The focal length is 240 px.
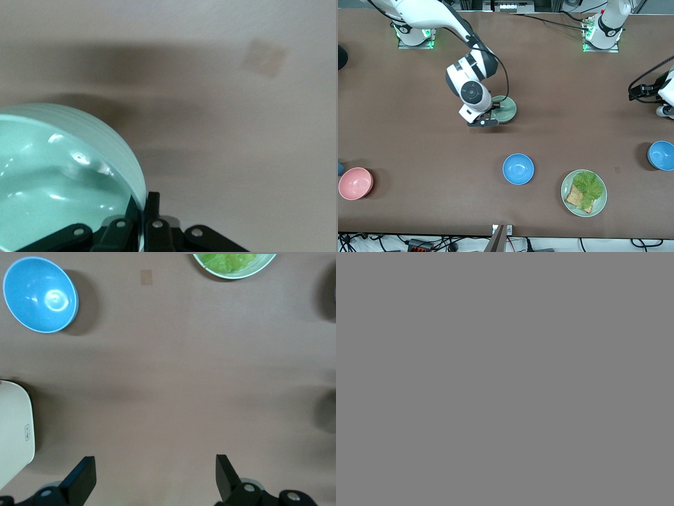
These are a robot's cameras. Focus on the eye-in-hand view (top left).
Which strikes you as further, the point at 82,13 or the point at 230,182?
the point at 230,182

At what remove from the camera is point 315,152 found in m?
0.21

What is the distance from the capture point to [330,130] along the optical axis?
206 millimetres

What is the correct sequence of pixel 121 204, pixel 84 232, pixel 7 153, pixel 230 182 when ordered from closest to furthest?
pixel 84 232, pixel 7 153, pixel 121 204, pixel 230 182

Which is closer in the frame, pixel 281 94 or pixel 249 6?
pixel 249 6

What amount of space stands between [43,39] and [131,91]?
8.0 centimetres

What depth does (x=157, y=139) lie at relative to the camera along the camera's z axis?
21.6 cm

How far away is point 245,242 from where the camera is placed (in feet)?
0.86

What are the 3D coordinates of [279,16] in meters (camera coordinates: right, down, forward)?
(0.081, -0.079, 0.172)

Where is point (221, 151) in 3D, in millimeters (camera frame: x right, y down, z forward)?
(49, 23, 219)

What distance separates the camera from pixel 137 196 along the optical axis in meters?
0.13

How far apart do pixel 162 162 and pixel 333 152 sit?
153 millimetres

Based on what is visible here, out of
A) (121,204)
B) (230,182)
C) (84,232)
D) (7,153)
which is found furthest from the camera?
(230,182)

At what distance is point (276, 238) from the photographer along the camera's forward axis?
10.18 inches

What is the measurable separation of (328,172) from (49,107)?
0.782ft

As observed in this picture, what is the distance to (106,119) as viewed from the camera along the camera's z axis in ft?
0.69

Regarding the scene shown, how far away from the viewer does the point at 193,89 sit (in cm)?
19.6

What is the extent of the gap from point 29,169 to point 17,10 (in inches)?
4.79

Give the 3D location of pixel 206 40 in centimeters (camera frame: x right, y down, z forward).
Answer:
(3.0, -6.5, 18.1)

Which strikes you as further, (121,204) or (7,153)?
(121,204)

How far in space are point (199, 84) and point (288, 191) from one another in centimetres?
13.8

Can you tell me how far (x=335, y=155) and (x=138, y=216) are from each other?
0.19m

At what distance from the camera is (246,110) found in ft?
0.66
